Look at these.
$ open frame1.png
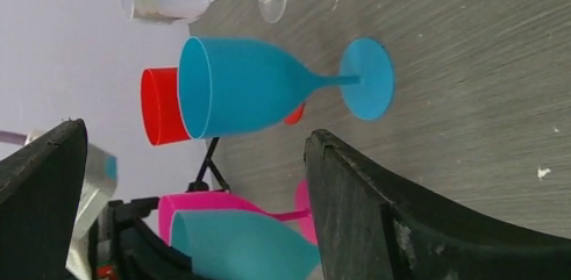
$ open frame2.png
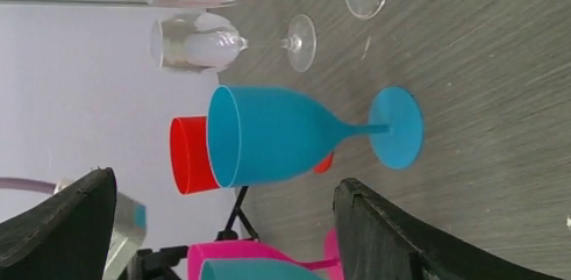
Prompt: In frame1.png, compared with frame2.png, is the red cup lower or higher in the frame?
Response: higher

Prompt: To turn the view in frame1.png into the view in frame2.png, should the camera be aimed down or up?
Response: up

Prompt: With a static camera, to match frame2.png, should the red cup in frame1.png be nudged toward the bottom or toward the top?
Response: toward the bottom

